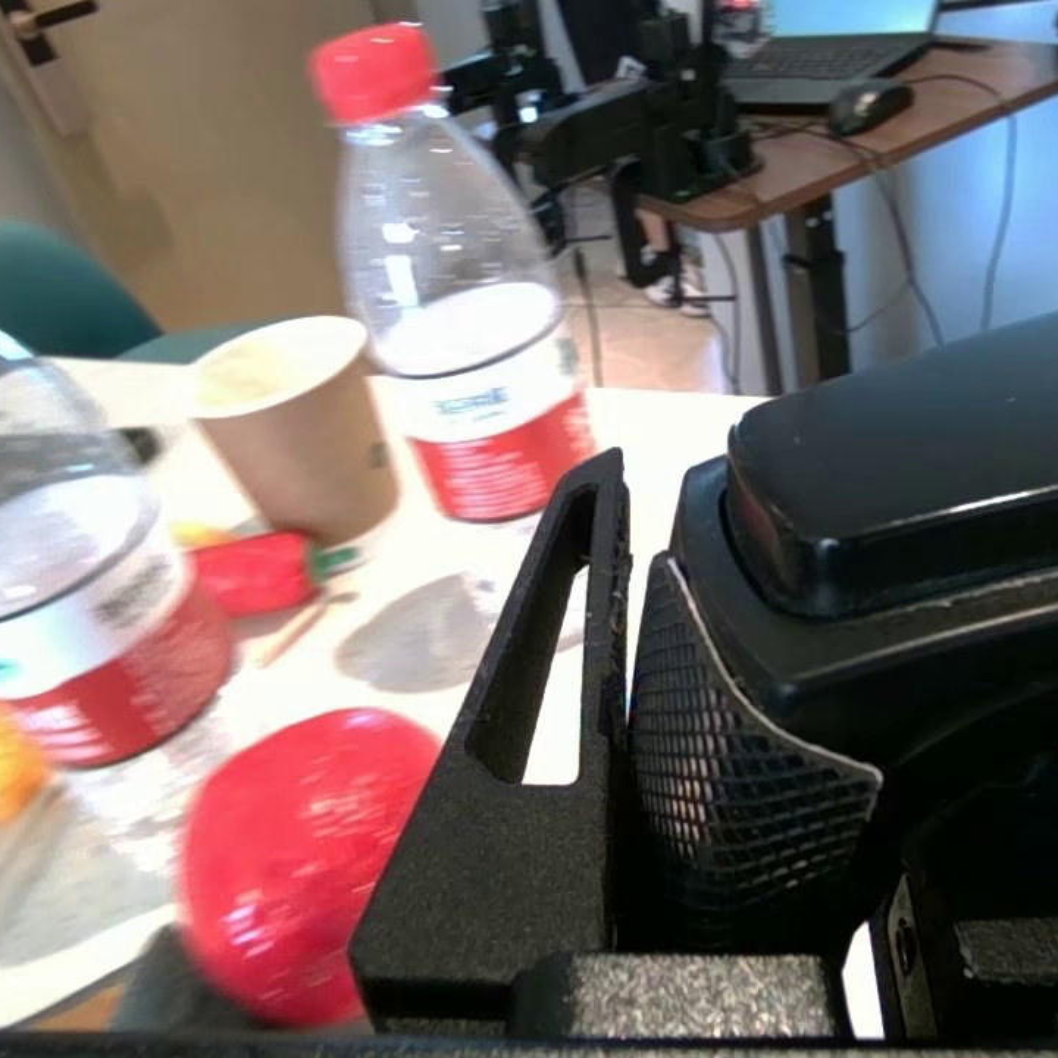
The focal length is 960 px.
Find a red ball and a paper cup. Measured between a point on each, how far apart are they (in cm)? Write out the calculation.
Red ball: at (304, 805), depth ~ 23.4 cm
Paper cup: at (284, 413), depth ~ 37.7 cm
Difference across the image ~ 13.0 cm
Depth difference = 37.7 - 23.4 = 14.3 cm
Straight-line distance = sqrt(difference across the image**2 + depth difference**2) = sqrt(13.0**2 + 14.3**2) = 19.3 cm
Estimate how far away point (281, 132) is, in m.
2.262
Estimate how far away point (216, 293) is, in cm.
219.9
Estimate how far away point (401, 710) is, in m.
0.353
